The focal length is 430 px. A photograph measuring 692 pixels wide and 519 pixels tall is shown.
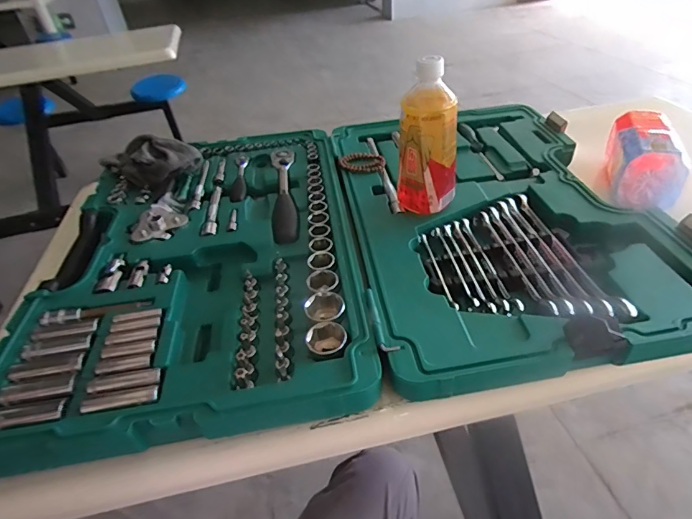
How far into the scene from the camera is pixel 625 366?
40.4 centimetres

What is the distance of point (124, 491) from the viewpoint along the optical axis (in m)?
0.39

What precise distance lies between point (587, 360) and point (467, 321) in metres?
0.11

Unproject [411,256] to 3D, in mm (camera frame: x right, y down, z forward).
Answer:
(78, -4, 504)

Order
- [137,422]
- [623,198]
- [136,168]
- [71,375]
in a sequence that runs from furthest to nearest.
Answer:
[136,168] > [623,198] > [71,375] > [137,422]

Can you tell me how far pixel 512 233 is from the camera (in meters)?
0.53

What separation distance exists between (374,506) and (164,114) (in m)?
2.60

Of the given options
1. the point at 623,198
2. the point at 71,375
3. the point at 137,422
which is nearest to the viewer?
the point at 137,422

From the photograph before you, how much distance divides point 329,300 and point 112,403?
223 millimetres

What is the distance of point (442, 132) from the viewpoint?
0.49m

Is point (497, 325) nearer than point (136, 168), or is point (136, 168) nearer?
point (497, 325)

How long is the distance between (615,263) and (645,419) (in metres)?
0.95

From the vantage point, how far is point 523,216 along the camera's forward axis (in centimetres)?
54.9

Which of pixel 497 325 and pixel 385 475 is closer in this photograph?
pixel 497 325

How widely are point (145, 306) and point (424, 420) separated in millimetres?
314

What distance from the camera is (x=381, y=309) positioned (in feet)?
1.42

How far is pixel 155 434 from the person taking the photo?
0.37 metres

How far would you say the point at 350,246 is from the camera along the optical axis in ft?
1.69

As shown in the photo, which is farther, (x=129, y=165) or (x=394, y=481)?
(x=129, y=165)

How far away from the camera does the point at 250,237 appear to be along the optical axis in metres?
0.55

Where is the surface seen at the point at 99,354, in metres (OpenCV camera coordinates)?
(-0.239, 0.092, 0.425)

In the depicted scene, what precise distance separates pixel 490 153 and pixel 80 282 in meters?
0.60

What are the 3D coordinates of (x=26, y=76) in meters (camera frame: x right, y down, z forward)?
(-1.111, -0.637, 1.530)
